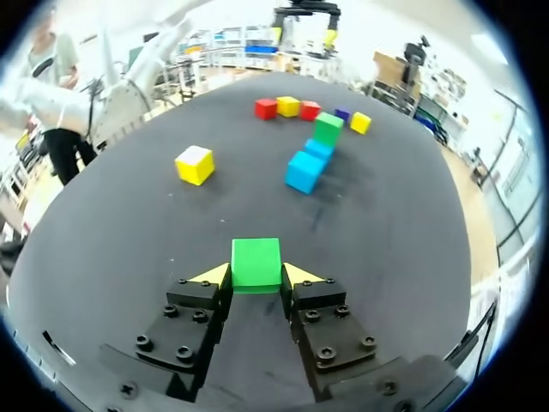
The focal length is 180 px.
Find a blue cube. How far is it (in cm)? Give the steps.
Location: (305, 167)
Edge pixels: (295, 188), (311, 155)
Apparent size = √((311 - 295)² + (188 - 155)²) = 37 px
Real size ≈ 4.0 cm
Depth = focal length · real size / apparent size = 180 · 4.0 / 37 = 19.5 cm
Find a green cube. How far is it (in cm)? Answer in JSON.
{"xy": [256, 262], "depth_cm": 10.1}
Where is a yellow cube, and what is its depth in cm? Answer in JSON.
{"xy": [195, 165], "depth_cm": 17.4}
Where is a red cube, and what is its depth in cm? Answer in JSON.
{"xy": [266, 106], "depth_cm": 28.0}
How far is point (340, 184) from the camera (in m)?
0.21
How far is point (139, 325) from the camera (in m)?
0.10
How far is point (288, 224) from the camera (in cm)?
17.1
